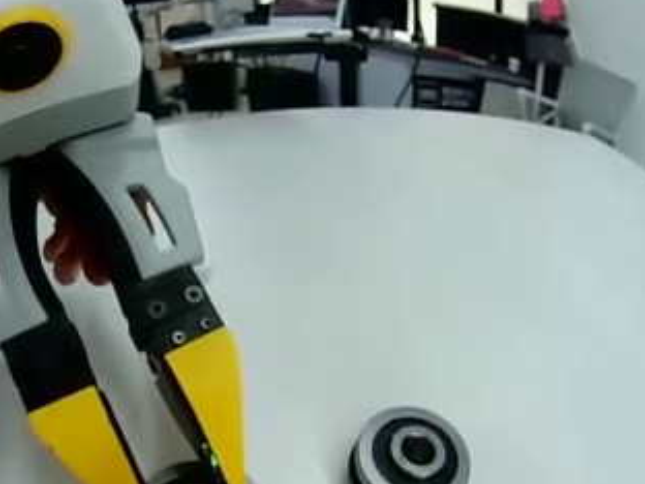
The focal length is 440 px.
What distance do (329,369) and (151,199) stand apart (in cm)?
10.6

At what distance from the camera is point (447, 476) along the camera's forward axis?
12.6 centimetres

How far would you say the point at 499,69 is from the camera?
2006 millimetres

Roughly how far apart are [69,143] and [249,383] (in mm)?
118

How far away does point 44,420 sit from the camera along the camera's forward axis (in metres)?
0.087

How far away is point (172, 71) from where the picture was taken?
10.307 ft

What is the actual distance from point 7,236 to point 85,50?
58 millimetres

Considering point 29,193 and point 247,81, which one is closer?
point 29,193

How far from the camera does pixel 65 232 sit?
146 mm

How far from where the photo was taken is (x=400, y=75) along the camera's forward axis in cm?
186.4

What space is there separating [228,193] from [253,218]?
0.163 ft

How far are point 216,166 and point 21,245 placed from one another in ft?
0.956

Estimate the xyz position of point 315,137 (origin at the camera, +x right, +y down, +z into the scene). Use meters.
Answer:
(-0.003, -0.118, 0.485)

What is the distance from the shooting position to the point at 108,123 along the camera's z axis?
0.399 feet

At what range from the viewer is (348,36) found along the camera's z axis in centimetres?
60.3

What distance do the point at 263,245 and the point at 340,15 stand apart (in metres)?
0.465

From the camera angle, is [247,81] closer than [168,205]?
No

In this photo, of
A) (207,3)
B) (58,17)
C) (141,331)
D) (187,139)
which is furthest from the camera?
(207,3)

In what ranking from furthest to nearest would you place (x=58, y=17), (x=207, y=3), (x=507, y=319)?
(x=207, y=3), (x=507, y=319), (x=58, y=17)

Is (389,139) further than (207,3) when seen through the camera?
No

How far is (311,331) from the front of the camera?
206 mm

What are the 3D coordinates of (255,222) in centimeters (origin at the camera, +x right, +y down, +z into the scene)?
(-4.5, -1.4, 29.8)

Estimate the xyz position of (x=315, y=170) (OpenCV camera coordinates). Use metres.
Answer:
(-0.004, -0.064, 0.392)
